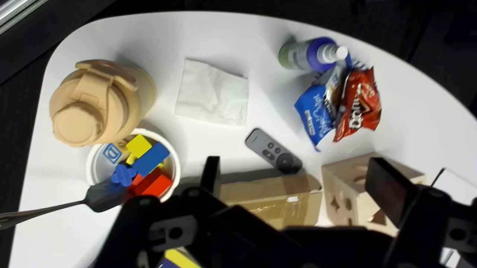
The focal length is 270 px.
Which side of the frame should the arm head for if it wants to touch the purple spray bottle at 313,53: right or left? Right.
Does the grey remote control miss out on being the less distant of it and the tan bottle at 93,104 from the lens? Yes.
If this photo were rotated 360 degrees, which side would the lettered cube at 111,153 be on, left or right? Left.
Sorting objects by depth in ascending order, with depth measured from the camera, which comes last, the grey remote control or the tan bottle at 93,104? The grey remote control.
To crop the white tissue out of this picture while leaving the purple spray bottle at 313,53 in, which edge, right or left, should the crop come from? Left.
